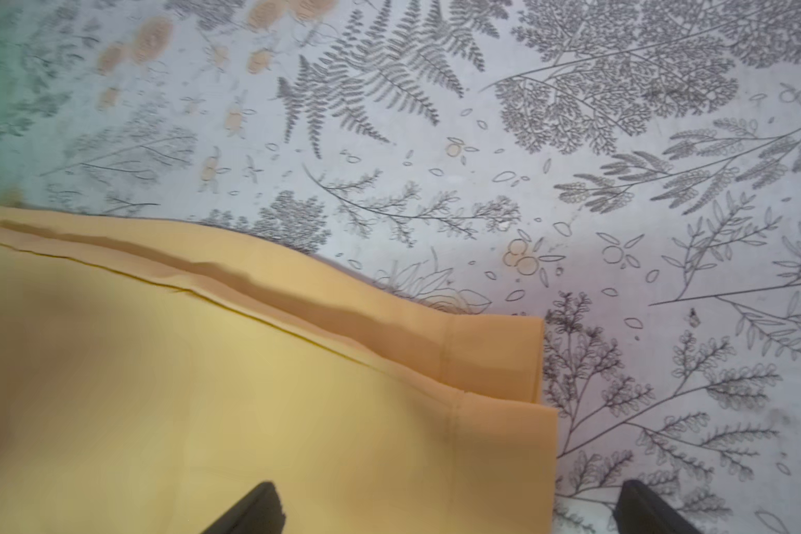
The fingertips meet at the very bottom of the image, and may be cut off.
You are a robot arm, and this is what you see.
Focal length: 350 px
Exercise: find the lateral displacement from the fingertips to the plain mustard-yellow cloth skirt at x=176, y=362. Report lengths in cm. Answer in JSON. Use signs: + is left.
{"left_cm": 14.4}

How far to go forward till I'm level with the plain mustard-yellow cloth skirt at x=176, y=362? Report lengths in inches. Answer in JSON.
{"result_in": 3.4}

